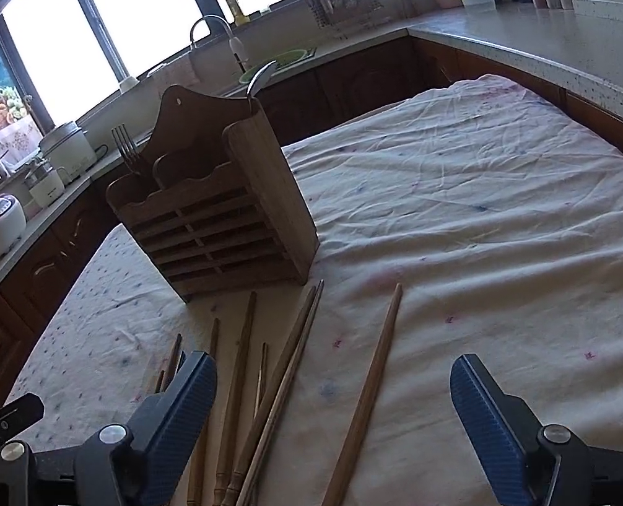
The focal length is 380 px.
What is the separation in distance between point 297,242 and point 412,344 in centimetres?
13.3

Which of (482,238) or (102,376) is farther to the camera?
(102,376)

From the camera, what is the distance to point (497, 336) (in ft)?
0.637

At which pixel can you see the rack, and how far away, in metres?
(222, 216), 0.287 metres

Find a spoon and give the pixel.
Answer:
[259, 75]

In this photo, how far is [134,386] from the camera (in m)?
0.293

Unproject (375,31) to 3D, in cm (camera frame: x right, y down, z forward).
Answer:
(23.4, -84.0, 126.2)

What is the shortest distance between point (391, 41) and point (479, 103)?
85.3 centimetres

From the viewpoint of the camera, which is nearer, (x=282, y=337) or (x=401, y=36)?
(x=282, y=337)

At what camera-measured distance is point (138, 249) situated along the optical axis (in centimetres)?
54.9

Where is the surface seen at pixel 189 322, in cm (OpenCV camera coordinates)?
(-11.3, 6.3, 33.4)

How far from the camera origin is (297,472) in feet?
0.590

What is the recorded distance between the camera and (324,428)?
19.6 cm

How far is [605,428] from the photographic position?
0.396 feet

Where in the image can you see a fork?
(129, 149)

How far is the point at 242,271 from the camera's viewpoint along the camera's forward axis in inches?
12.62

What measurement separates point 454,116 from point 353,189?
186 mm

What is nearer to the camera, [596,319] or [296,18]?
[596,319]

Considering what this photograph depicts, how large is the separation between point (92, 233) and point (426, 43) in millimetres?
1421

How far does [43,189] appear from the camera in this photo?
1.408m
